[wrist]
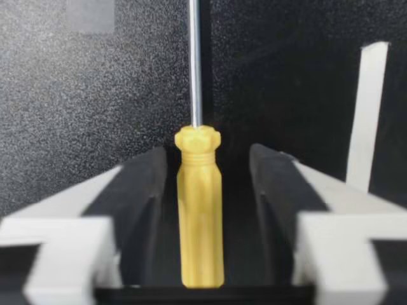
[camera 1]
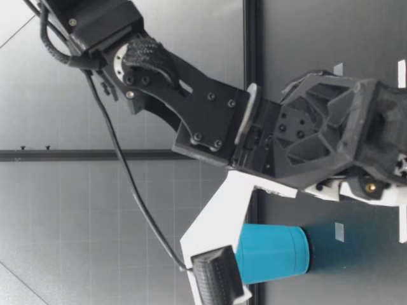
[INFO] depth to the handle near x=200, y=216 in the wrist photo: 15.8 cm
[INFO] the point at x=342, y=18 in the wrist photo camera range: 14.8 cm
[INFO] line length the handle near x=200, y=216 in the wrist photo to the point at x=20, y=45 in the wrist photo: 9.6 cm
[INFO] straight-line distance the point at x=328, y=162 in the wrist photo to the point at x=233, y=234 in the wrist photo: 4.9 cm
